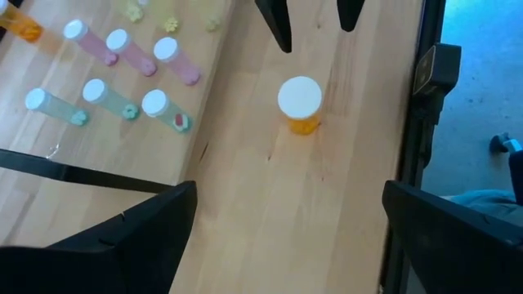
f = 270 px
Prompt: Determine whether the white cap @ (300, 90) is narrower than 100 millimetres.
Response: Yes

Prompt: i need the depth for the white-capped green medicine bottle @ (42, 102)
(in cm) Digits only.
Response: 29

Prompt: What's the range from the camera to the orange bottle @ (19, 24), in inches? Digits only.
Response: 18

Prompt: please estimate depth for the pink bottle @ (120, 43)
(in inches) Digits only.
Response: 11

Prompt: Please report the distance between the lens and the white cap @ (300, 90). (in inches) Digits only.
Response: 11

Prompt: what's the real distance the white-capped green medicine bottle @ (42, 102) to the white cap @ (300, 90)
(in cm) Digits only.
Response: 28

